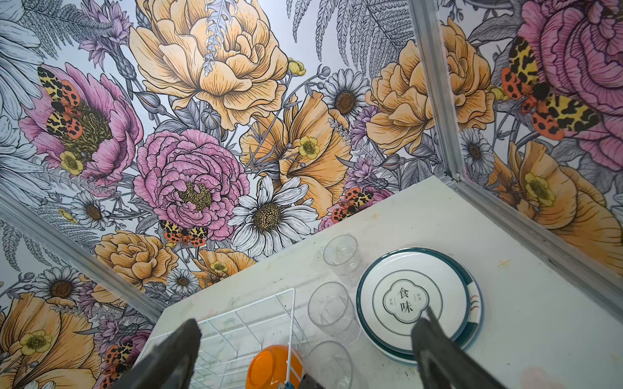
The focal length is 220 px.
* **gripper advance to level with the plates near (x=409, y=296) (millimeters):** 219
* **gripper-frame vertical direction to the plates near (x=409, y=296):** down
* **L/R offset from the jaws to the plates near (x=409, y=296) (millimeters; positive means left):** -193
